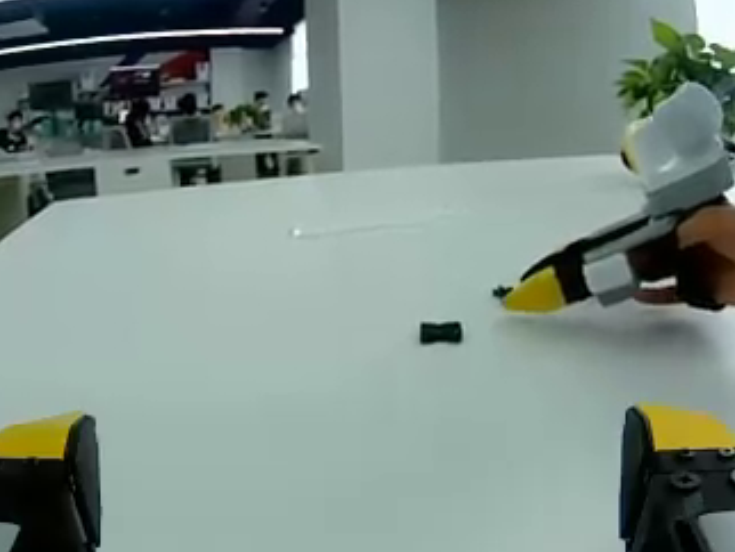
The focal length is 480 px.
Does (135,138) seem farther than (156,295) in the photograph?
Yes

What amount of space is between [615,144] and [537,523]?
300.5cm

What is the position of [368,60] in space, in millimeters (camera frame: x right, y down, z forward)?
(16, -1396, 2927)

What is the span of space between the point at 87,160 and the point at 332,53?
1.713m

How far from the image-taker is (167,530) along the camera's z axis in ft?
0.493

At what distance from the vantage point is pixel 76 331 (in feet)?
0.991

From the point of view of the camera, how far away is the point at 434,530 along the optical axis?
0.517ft

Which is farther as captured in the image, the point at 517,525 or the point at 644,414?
the point at 517,525

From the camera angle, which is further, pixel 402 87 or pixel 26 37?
pixel 26 37

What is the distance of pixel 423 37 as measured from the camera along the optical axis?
301.8cm

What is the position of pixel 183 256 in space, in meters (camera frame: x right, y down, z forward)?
(-0.190, -0.016, 0.476)

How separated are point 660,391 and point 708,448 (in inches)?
6.98

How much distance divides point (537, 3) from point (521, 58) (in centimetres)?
44.3

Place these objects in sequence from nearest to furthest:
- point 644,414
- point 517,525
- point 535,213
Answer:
point 644,414
point 517,525
point 535,213

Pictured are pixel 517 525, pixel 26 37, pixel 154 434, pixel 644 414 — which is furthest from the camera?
pixel 26 37

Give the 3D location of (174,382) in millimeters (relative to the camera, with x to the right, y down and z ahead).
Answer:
(-108, 63, 256)

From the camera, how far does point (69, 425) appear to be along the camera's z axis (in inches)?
3.61

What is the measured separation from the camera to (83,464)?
0.283 ft

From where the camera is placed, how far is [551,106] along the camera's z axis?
10.050 ft

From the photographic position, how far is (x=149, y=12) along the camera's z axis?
15.212 ft

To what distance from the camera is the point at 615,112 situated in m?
2.563

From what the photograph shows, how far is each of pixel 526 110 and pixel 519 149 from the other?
0.305m

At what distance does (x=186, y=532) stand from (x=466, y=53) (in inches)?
167.46
